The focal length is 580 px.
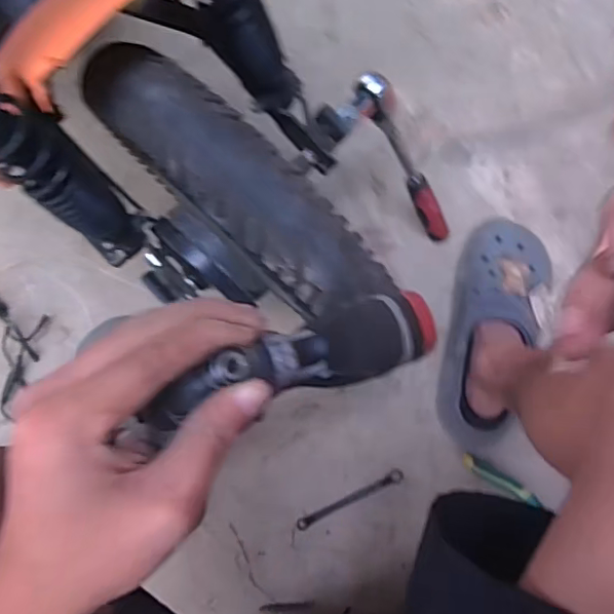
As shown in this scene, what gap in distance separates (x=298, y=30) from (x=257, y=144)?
1.627ft

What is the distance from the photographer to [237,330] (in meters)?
0.238

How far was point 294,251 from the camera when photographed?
390 mm

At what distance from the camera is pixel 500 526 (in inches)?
17.05

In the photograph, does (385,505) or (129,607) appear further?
(385,505)

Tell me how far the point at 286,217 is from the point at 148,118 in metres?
0.118

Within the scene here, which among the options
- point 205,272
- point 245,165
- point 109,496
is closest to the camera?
point 109,496

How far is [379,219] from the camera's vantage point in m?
0.765

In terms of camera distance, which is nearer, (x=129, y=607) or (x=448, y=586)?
(x=448, y=586)

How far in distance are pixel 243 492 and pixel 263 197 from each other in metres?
0.441

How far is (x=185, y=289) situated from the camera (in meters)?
0.545

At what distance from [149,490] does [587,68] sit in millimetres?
809

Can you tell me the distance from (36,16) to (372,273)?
307mm

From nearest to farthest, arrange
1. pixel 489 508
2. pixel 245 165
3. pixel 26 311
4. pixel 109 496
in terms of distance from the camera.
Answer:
1. pixel 109 496
2. pixel 245 165
3. pixel 489 508
4. pixel 26 311

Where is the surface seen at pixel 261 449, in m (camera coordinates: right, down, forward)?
(-0.056, 0.173, 0.706)

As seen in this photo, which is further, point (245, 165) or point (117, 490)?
point (245, 165)

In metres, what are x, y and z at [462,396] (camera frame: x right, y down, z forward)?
(0.181, 0.104, 0.675)

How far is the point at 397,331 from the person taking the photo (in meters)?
0.365

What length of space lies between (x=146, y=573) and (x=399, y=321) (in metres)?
0.211

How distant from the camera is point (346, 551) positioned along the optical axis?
688 millimetres

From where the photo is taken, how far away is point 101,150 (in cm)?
60.7

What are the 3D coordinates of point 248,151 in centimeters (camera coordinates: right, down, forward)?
(-3.8, -10.3, 38.4)

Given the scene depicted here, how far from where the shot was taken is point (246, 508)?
700mm
